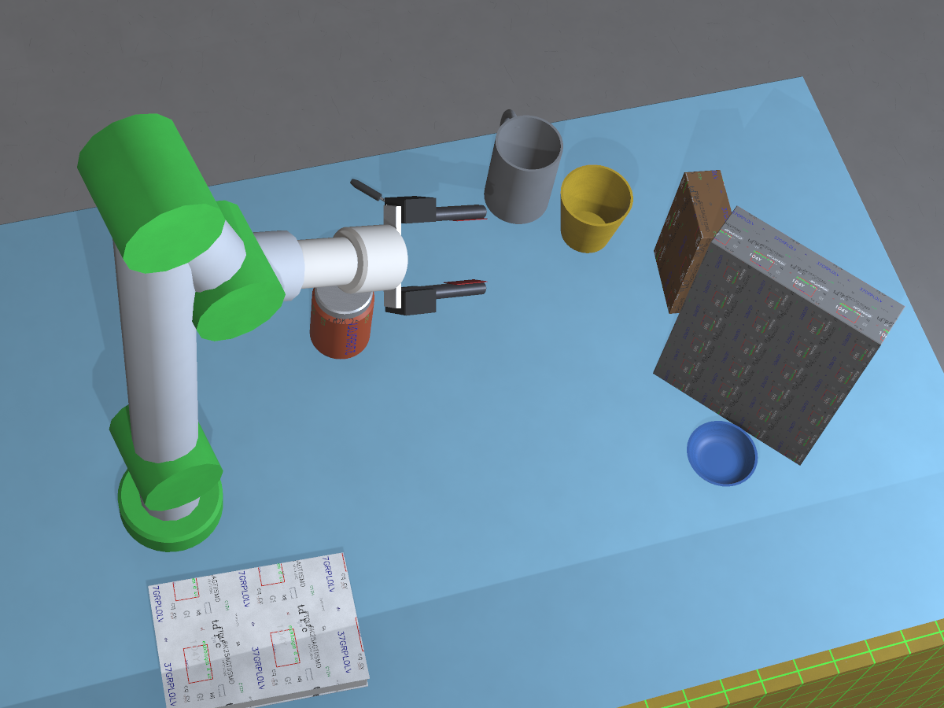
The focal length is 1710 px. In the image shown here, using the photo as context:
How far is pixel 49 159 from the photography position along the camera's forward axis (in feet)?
9.25

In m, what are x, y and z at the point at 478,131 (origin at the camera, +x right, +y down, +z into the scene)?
(0.011, -0.382, 2.945)

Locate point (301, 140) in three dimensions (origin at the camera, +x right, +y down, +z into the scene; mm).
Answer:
(-288, -361, 2895)

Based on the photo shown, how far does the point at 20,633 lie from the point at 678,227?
87.1 cm

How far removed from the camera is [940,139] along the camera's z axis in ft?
10.01

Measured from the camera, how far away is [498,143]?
6.807 feet

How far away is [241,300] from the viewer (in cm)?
150.7

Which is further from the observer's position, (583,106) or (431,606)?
(583,106)

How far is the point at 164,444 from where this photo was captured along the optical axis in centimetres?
168.4

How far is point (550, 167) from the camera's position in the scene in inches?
80.04

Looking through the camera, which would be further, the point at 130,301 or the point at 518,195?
the point at 518,195

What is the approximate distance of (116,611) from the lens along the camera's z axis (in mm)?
1831

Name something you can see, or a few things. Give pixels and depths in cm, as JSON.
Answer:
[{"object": "cup", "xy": [593, 207], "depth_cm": 213.3}, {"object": "mug", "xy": [518, 185], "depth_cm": 205.2}]

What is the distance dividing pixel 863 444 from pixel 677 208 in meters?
0.36

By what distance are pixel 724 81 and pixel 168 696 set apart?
5.642 feet

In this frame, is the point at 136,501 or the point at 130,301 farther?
the point at 136,501

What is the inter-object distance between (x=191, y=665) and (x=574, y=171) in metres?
0.74

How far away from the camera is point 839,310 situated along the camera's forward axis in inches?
69.45
